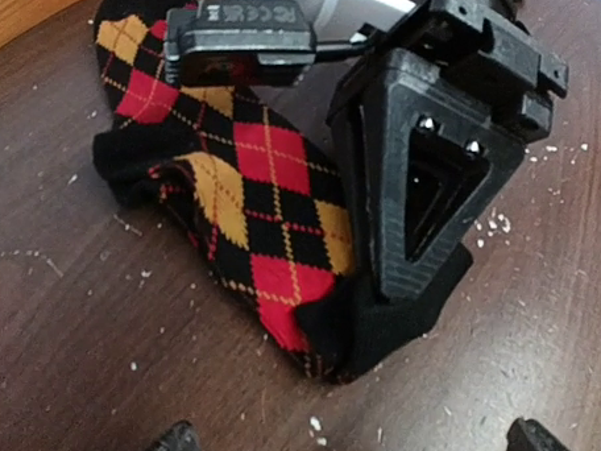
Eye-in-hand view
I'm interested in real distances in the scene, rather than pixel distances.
the spot at [326, 198] / the spot at [128, 98] distance: 0.13 m
the spot at [326, 198] distance to camera: 0.20 m
deeper of the spot at [562, 273] and the spot at [393, 367]: the spot at [562, 273]
depth separation the spot at [128, 98] to the spot at [573, 16]: 0.16 m
straight-line distance the spot at [573, 16] to the spot at [48, 178]: 0.51 m
